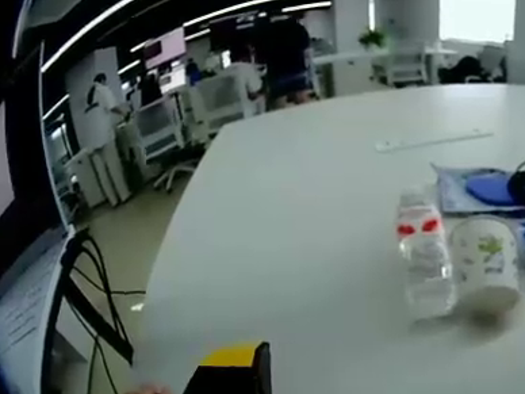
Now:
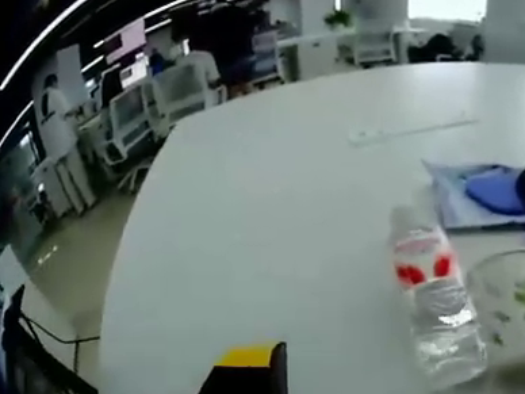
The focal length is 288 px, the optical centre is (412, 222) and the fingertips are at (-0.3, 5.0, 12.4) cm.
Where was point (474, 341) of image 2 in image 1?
[449, 283]
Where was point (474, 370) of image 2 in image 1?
[448, 303]
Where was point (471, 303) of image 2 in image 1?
[449, 255]
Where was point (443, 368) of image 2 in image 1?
[423, 301]
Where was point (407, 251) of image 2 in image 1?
[407, 216]
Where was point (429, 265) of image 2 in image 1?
[420, 224]
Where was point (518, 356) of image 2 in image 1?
[480, 291]
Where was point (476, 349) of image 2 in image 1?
[451, 289]
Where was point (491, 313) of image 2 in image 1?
[461, 260]
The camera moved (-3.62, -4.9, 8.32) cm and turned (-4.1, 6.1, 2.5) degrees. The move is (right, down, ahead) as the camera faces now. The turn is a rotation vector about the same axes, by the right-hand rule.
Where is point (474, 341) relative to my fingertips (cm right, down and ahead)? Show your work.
Same point in image 1: (449, 283)
Lens distortion: too large to triangulate
Depth by eye ≈ 18.1 cm
Right of the camera ≈ 4.2 cm
Down from the camera ≈ 8.1 cm
Offset = (right, down, depth) − fingertips = (4.2, 8.1, 18.1) − (-0.3, 5.0, 12.4) = (4.5, 3.1, 5.7) cm
Between the fingers? no
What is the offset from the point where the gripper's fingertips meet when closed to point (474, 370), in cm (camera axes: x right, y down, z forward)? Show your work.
Same point in image 1: (448, 303)
Lens distortion: too large to triangulate
Depth by eye ≈ 18.3 cm
Right of the camera ≈ 4.4 cm
Down from the camera ≈ 10.5 cm
Offset = (right, down, depth) − fingertips = (4.4, 10.5, 18.3) − (-0.3, 5.0, 12.4) = (4.7, 5.5, 5.9) cm
Between the fingers? no
